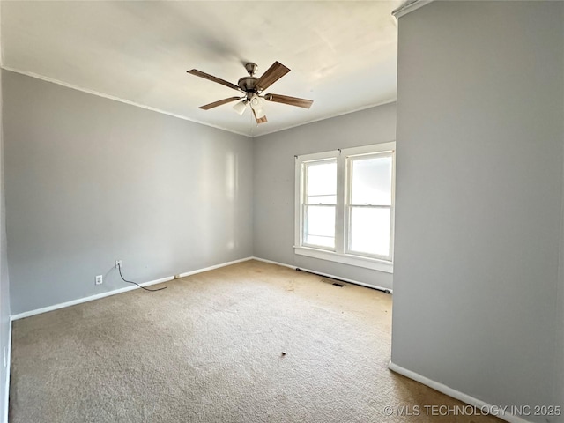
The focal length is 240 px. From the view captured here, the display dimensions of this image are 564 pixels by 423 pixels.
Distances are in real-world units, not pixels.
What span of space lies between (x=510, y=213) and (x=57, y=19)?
344cm

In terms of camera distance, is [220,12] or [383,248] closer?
[220,12]

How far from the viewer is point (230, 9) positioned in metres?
1.73

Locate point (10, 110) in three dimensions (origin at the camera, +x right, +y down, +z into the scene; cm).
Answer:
(-287, -106, 251)

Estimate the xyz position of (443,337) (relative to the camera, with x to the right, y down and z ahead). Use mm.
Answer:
(1115, 866, 1641)

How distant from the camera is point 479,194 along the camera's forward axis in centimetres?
150

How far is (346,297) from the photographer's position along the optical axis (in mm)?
3252

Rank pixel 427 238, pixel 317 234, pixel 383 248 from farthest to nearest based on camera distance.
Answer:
1. pixel 317 234
2. pixel 383 248
3. pixel 427 238

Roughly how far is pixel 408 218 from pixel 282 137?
341 cm

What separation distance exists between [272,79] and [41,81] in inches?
107

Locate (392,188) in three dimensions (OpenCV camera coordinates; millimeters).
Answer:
(1584, -334, 3406)

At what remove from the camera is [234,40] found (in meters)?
2.07

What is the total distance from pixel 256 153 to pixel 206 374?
414cm

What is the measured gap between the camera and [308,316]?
2.72m

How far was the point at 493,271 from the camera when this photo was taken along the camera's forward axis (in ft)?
4.78

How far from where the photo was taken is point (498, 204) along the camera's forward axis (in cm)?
144

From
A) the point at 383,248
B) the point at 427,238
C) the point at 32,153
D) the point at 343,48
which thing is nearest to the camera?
the point at 427,238

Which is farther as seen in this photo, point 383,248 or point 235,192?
point 235,192

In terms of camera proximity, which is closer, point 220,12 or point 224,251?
point 220,12

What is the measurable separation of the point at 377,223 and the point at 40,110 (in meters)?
4.50

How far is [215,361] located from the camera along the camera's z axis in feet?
6.42

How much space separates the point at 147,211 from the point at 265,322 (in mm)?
2459

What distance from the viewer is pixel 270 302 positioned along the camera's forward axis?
3.09 m
